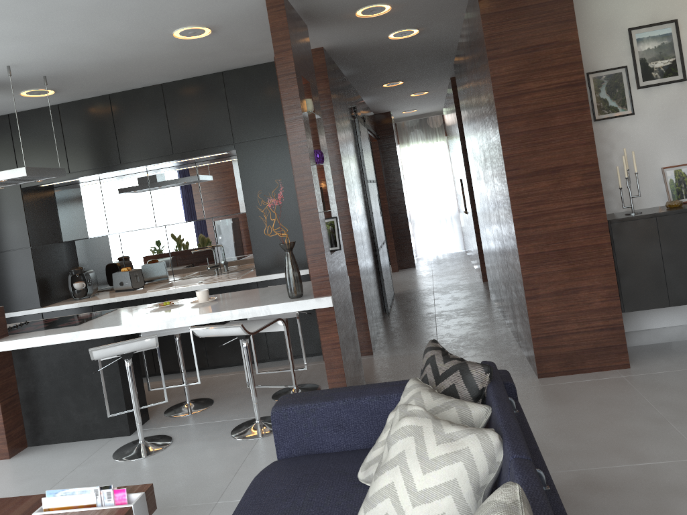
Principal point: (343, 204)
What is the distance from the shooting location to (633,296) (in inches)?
144

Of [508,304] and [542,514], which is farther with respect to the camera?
[508,304]

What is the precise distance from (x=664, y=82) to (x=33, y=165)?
5165 millimetres

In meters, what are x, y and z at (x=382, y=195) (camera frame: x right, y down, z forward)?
(0.61, -0.15, 9.39)

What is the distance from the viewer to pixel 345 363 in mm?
3570

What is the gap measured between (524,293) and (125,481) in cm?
254

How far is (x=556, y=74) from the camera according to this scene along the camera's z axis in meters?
3.63

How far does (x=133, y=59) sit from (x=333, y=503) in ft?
11.3

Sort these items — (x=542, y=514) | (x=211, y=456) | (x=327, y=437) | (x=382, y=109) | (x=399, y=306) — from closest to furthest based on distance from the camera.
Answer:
(x=542, y=514) → (x=327, y=437) → (x=211, y=456) → (x=399, y=306) → (x=382, y=109)

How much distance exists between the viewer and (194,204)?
18.6ft

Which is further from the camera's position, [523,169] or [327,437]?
[523,169]

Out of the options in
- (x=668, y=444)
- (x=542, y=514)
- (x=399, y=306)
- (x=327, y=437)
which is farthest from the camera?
(x=399, y=306)

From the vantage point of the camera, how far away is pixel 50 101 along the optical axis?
5.18 m

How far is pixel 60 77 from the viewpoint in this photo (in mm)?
4472

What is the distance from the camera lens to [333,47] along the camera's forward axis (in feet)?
16.0

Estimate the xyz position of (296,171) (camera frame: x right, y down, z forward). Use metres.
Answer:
(-0.28, -0.20, 3.48)

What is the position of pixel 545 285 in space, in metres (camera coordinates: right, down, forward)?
(1.26, 0.50, 3.69)

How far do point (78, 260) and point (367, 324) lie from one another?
3.18 m

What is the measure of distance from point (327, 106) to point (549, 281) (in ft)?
7.30

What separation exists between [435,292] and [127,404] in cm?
415

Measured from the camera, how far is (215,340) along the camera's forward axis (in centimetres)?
519

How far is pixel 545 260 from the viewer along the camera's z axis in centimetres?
368

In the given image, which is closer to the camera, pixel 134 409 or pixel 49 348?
pixel 134 409
